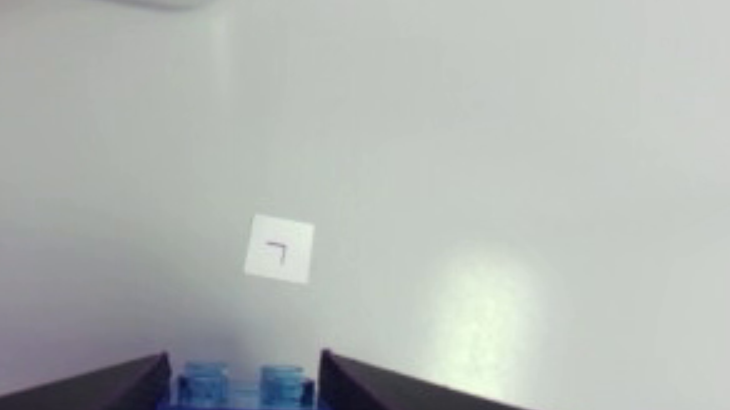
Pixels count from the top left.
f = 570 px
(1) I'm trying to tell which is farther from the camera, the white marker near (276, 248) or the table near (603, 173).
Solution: The farther one is the table.
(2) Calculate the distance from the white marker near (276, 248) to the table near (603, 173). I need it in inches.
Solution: Estimated: 4.2 in.
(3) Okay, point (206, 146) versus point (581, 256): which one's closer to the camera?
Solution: Going with point (206, 146).
